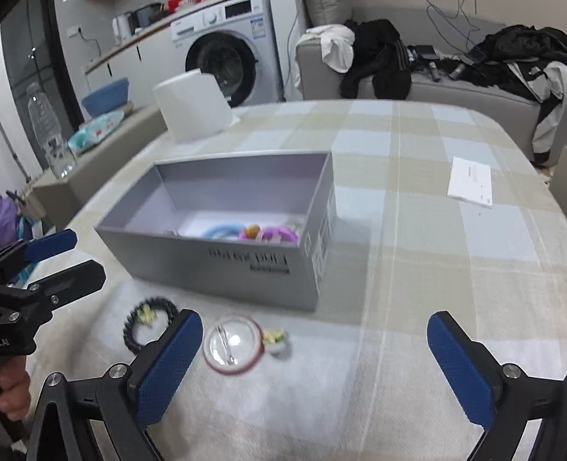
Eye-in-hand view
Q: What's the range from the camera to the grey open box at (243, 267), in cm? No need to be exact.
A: Roughly 15 cm.
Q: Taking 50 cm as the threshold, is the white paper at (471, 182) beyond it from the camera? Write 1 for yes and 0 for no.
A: 0
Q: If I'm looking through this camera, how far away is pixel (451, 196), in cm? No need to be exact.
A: Maybe 23 cm.
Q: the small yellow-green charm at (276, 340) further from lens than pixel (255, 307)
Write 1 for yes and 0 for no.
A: 0
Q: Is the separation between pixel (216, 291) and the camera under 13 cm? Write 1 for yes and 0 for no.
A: 0
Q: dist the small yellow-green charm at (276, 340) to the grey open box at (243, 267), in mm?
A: About 48 mm apart.
